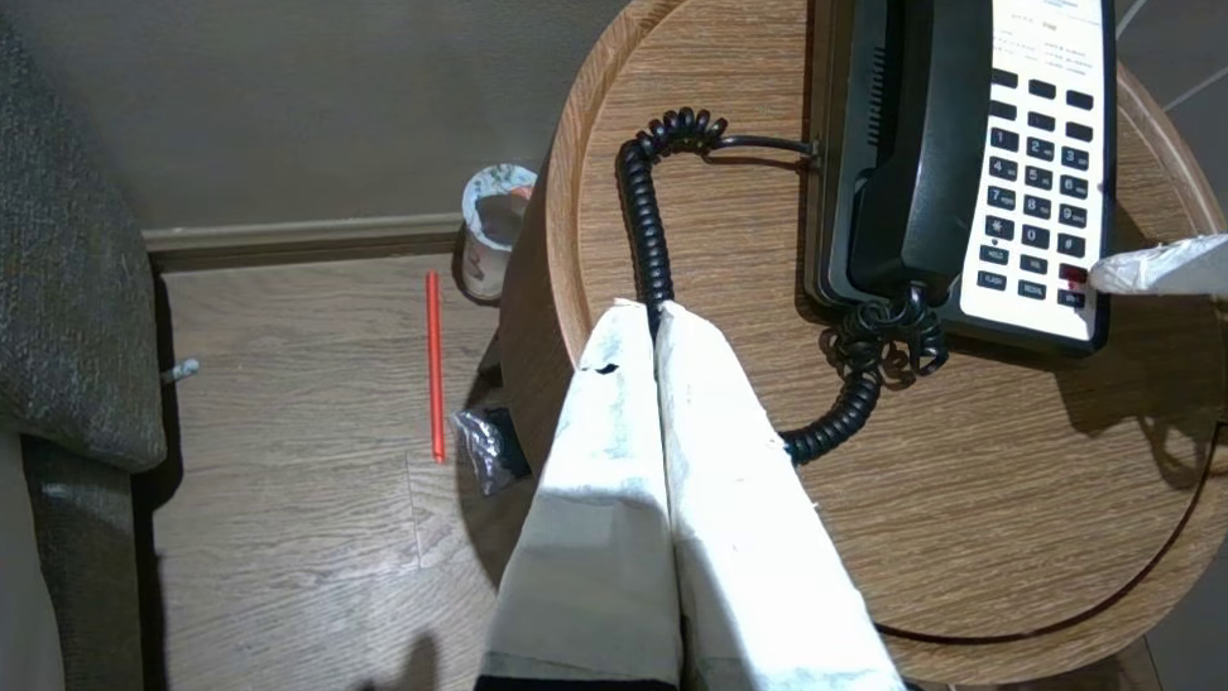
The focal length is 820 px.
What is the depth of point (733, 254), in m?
0.397
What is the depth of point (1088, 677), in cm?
104.9
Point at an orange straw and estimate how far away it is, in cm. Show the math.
Location: (435, 324)
Endpoints: (431, 272), (438, 462)
Span in pixels = √((438 - 431)² + (462 - 272)²) = 190 px
True span ≈ 23.9 cm
Distance = focal length · true span / span in pixels = 820 · 23.9 / 190 = 103.1 cm
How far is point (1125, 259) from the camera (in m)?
0.362
